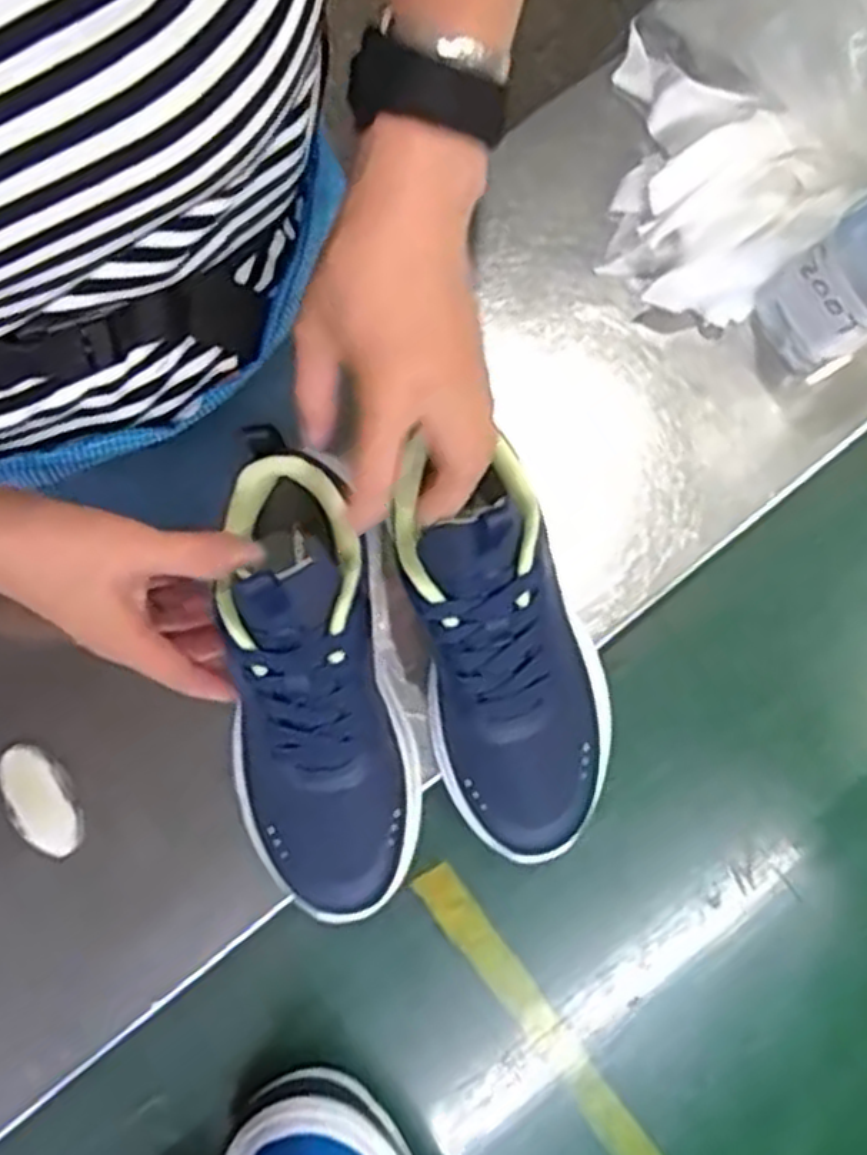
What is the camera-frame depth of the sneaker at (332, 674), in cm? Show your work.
Opposite edges: (257, 425), (357, 922)
True span parallel to the image plane ≈ 23.8 cm
Span in the image = √((357 - 257)² + (922 - 425)²) = 507 px
Focal length ≈ 990 px
Depth = focal length × true span / span in the image = 990 × 23.8 / 507 = 46.5 cm
